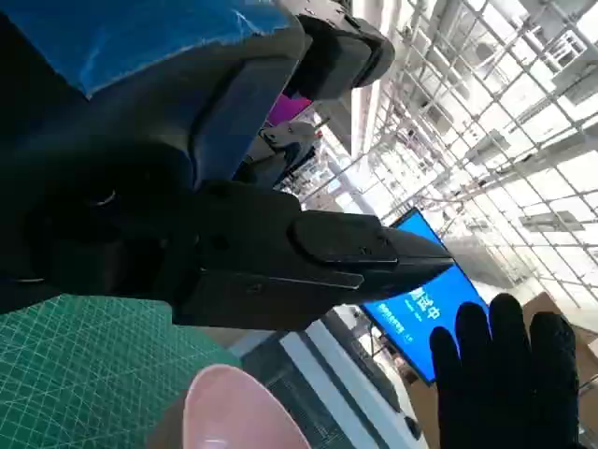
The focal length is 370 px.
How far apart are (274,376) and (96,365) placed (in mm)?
1013

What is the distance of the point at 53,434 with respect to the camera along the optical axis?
26.2cm

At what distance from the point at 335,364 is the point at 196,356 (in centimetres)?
65.7

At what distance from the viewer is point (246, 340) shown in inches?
49.57

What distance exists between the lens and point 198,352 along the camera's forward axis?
48.6 cm

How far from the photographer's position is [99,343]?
0.355 meters

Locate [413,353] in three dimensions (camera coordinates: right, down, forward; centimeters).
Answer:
(38.4, 41.8, 121.0)

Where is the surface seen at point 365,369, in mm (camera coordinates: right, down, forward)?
(208, 437, 1117)

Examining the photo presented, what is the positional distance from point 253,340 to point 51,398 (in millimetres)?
1013

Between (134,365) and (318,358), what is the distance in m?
0.760

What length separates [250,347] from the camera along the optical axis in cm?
126.1

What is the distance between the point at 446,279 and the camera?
121.0 cm

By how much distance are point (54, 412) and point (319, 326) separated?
0.836 metres

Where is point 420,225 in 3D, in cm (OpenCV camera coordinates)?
(39.7, -0.3, 118.9)

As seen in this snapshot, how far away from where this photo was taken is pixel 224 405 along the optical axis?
312 mm

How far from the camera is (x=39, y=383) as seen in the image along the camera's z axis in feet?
0.913

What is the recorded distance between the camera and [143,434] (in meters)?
0.323

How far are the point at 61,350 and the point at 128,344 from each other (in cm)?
7.9
